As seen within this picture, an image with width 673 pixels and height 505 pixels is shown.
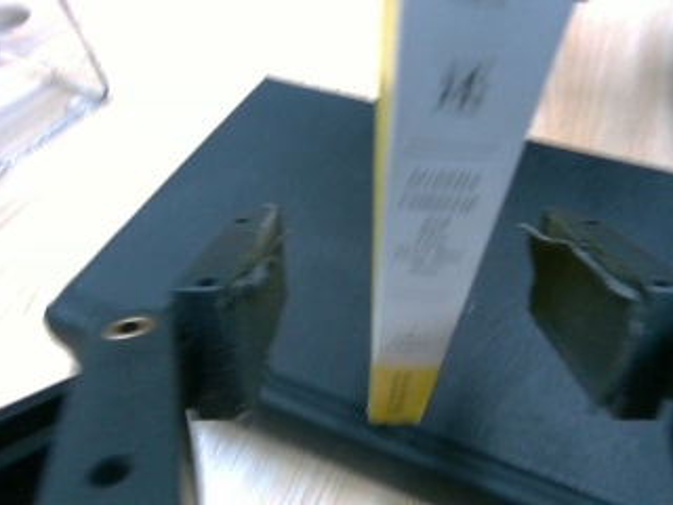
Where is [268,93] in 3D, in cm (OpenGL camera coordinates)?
(-3.2, 7.5, -22.0)

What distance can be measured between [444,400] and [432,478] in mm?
20

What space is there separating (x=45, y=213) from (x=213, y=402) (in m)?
0.198

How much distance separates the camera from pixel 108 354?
0.070 meters

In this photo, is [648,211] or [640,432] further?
[648,211]

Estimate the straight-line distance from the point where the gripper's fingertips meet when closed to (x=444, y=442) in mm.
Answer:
58

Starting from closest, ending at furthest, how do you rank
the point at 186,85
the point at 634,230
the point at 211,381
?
the point at 211,381, the point at 634,230, the point at 186,85

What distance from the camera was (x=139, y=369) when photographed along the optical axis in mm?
67

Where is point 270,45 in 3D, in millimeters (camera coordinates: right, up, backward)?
(-46, 146, -326)

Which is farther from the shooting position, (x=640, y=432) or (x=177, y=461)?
(x=640, y=432)

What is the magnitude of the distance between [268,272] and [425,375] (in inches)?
1.73

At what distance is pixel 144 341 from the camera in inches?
2.85

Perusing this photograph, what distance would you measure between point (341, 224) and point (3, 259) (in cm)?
15.9

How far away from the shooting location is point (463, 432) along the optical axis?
119 mm

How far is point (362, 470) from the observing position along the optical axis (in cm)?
13.2

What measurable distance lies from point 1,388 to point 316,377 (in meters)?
0.127

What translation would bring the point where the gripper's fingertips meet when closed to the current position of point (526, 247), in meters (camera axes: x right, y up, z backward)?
(0.052, -0.003, -0.048)

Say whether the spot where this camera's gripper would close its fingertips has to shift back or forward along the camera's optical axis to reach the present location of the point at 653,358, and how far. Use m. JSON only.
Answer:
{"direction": "back", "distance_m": 0.043}

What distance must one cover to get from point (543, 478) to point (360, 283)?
3.00 inches

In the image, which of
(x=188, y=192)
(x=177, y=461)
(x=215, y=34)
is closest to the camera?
(x=177, y=461)

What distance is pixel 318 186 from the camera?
0.180 meters

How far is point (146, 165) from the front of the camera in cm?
25.3

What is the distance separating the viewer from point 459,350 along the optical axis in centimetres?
13.3

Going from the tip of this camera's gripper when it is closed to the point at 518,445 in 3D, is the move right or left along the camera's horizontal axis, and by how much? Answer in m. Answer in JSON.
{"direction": "right", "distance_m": 0.033}

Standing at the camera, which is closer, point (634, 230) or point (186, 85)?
point (634, 230)

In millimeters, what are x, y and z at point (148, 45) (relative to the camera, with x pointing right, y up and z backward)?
(-131, 146, -332)

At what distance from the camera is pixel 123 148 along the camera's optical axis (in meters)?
0.262
